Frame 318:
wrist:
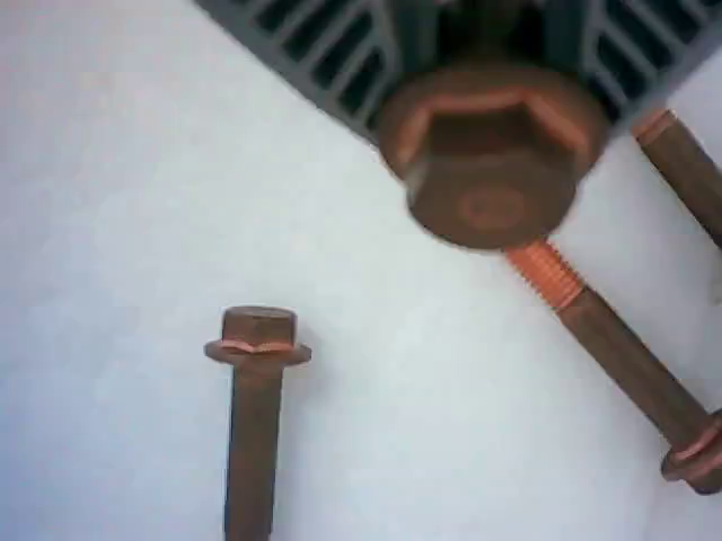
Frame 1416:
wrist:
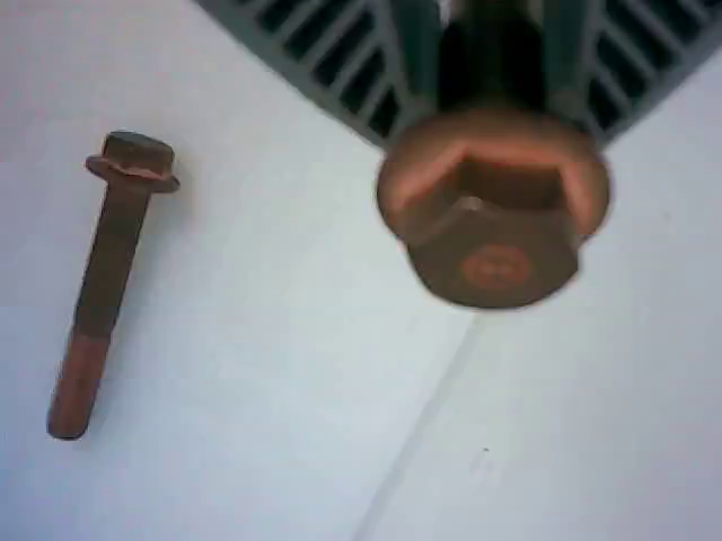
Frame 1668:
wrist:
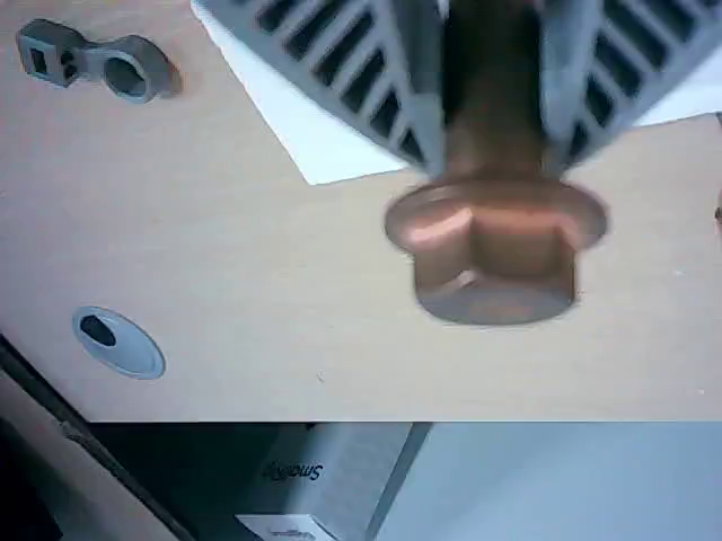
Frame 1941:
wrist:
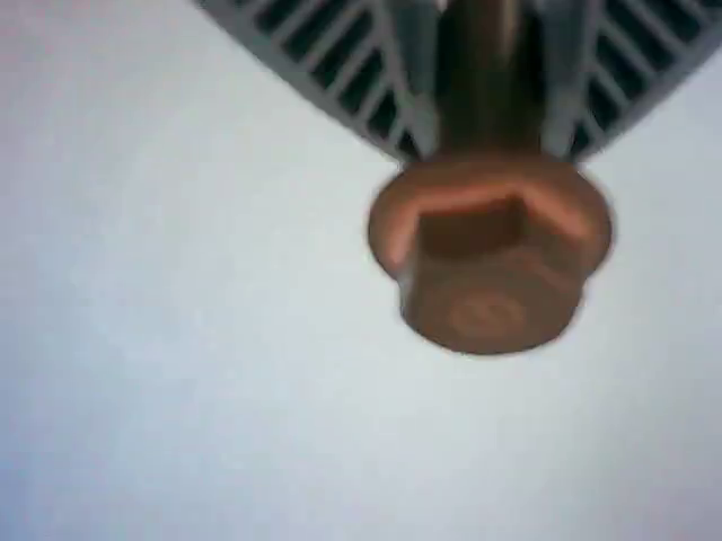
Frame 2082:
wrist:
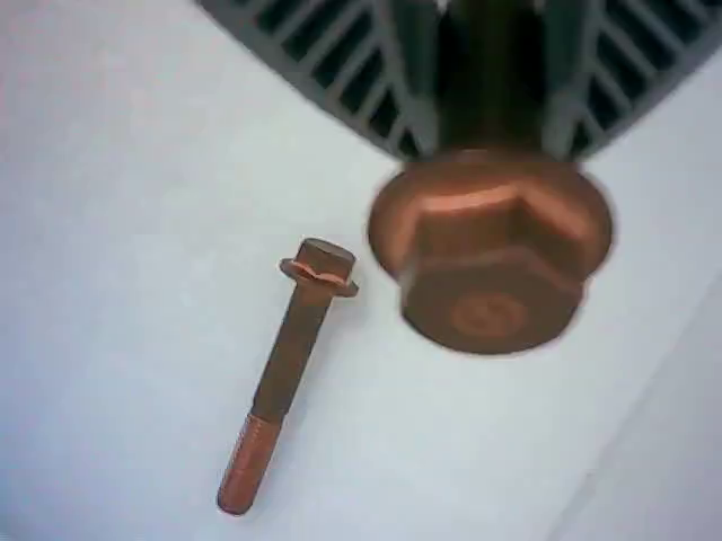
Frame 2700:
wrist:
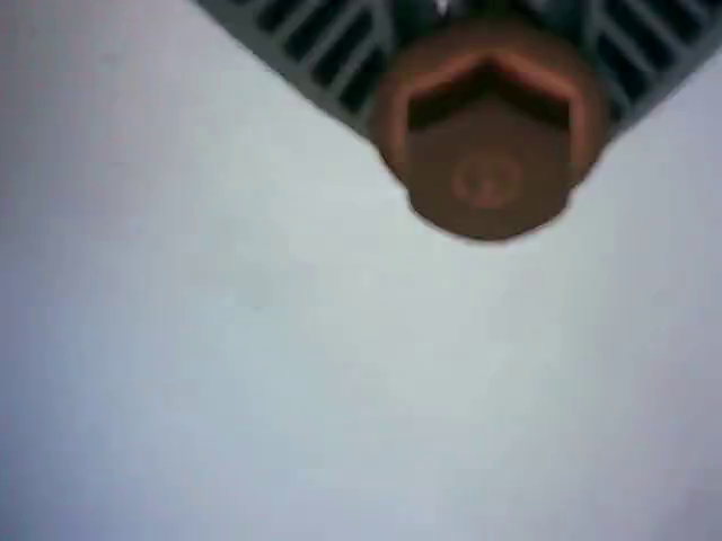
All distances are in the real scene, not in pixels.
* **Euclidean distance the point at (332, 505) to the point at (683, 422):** 7.6 inches
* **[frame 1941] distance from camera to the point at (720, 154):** 6.1 inches
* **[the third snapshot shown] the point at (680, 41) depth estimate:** 2.2 inches
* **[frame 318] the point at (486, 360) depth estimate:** 8.6 inches
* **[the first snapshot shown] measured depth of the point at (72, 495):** 9.3 inches
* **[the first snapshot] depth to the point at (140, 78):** 9.7 inches
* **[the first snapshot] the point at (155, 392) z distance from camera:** 9.2 inches
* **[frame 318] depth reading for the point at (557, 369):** 8.4 inches
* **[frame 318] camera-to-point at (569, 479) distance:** 8.3 inches
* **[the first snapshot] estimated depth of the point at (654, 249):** 8.3 inches
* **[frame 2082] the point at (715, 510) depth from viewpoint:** 10.1 inches
